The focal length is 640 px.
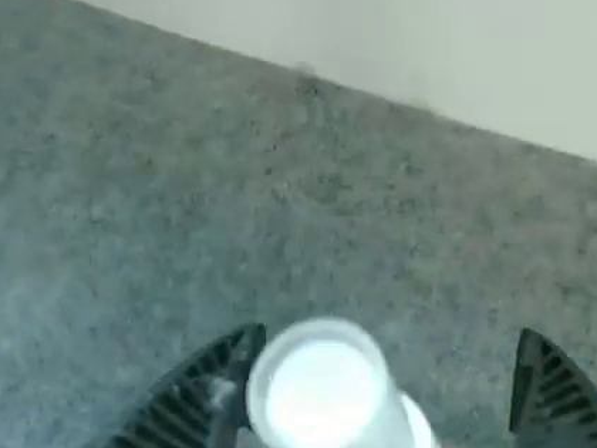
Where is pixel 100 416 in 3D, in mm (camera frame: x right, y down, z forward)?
(-70, 68, 232)

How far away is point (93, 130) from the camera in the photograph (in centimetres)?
31.4

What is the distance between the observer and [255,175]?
0.292 meters

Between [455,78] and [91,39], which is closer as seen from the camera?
[455,78]

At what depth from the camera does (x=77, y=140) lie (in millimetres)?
311

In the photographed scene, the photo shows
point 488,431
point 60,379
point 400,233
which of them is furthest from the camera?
point 400,233

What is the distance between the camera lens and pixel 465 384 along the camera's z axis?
0.229 metres

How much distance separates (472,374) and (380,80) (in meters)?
0.150

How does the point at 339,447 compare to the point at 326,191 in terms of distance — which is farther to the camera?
the point at 326,191

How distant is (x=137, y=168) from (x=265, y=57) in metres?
0.092

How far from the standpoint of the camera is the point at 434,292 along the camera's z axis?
0.827 ft

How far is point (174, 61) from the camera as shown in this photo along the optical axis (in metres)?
0.341

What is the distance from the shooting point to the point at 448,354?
0.237 m

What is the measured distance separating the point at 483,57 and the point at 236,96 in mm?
122

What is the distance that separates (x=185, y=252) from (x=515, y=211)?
142 millimetres

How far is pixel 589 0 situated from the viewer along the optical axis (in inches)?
9.22

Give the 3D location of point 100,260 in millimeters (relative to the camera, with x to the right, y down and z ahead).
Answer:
(-82, 15, 270)
